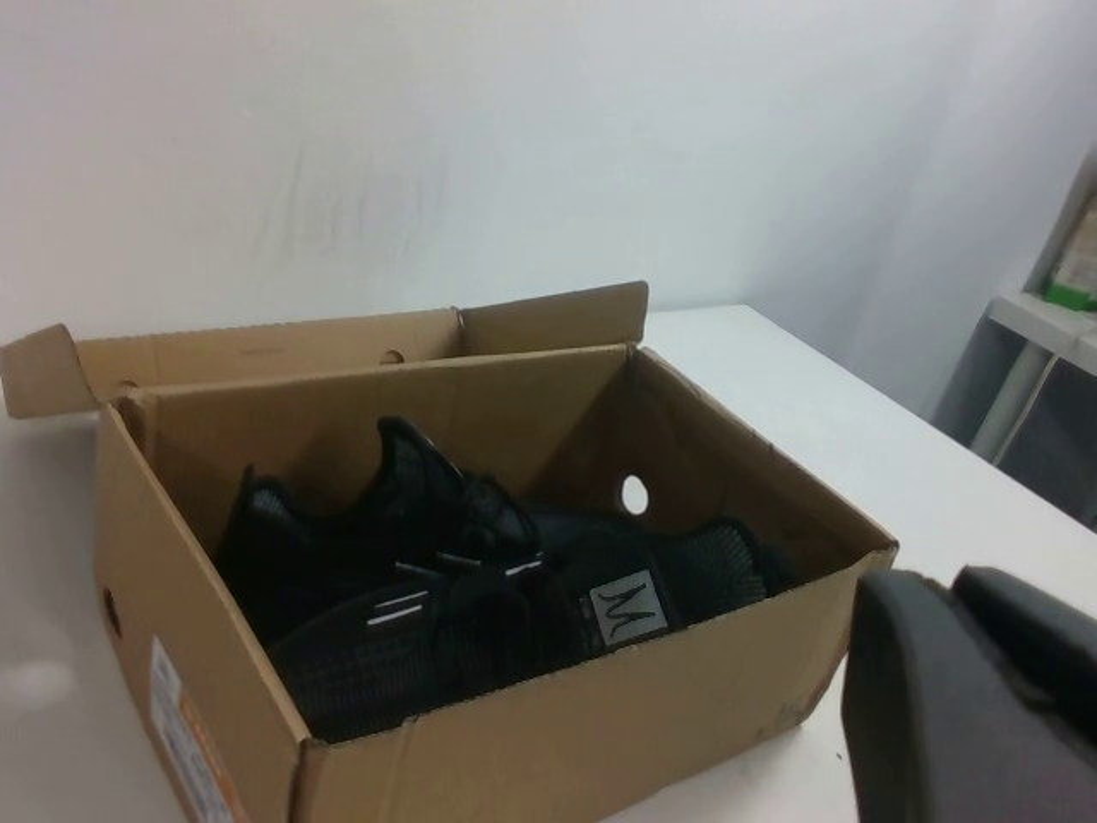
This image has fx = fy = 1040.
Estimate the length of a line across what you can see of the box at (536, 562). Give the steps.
Real span: about 37.4 cm
Edges: (103, 616), (871, 522)
Span in pixels = sqrt((871 - 103)^2 + (616 - 522)^2) = 774 px
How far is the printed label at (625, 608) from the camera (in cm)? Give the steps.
Real span: about 2.7 cm
Edges: (596, 619), (658, 598)
Span in pixels = sqrt((658 - 596)^2 + (619 - 598)^2) = 65 px
Distance from the camera = focal length * real span / span in pixels = 1040 * 2.7 / 65 = 43.2 cm
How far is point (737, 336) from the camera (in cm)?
102.2
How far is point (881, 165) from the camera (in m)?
1.107
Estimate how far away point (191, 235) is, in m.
0.711
